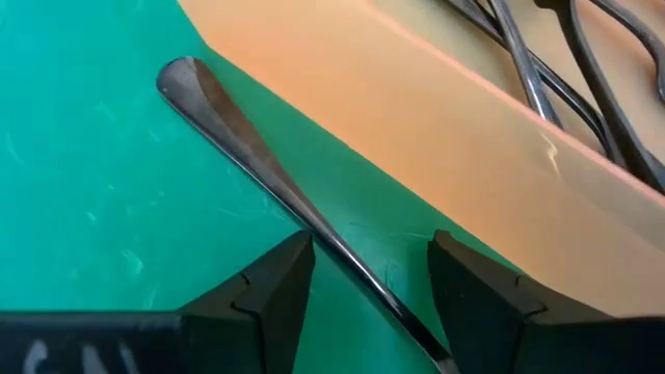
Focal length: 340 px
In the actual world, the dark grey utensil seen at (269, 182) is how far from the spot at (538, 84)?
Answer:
About 10.7 centimeters.
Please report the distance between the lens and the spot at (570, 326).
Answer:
About 4.9 centimeters.
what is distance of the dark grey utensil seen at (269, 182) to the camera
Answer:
About 11.3 centimeters.
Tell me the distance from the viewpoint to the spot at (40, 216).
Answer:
About 10.5 centimeters.
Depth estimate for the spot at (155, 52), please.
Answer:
About 12.5 centimeters.
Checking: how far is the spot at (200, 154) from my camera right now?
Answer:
About 11.6 centimeters.
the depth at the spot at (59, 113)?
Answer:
About 11.5 centimeters.
